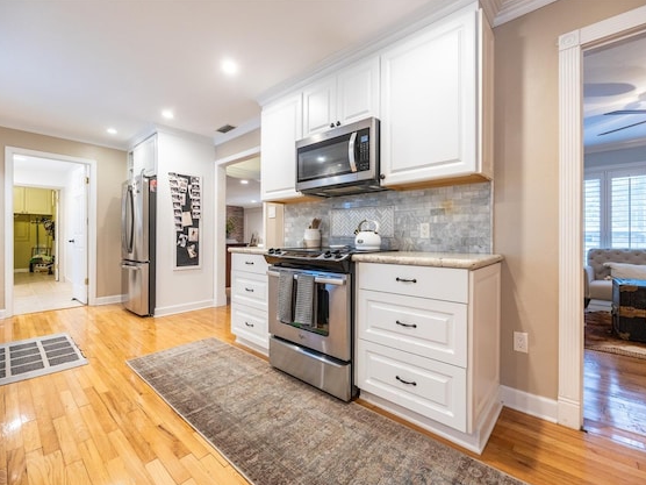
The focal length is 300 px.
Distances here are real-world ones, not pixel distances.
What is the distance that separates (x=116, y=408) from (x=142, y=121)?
10.9 ft

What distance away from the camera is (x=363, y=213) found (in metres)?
2.52

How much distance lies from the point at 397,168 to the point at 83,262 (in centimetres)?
495

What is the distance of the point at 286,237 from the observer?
3.22m

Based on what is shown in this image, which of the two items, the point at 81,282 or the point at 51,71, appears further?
the point at 81,282

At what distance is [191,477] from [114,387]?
115 cm

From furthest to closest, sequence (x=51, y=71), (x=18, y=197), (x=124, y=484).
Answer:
1. (x=18, y=197)
2. (x=51, y=71)
3. (x=124, y=484)

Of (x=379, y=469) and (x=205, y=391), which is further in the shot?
(x=205, y=391)

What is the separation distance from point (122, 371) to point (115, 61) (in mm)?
2494

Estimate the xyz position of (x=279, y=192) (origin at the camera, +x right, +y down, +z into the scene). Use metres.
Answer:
(-0.41, -0.47, 2.79)

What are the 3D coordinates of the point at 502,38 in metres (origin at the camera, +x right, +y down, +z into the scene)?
(1.13, -1.28, 1.88)

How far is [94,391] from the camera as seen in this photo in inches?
79.1

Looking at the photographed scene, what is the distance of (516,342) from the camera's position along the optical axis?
1.83 m

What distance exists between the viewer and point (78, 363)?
243cm

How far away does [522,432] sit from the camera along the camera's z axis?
1.60m

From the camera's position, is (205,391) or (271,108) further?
(271,108)

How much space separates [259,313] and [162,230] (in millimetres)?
2203

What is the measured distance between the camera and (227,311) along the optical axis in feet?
13.8

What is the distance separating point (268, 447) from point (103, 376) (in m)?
1.57

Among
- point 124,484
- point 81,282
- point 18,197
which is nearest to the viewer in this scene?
point 124,484

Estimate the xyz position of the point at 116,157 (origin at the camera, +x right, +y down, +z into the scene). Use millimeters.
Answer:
(-3229, -1328, 4653)

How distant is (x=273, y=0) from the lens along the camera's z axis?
5.94ft

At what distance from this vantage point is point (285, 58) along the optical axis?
2406 mm
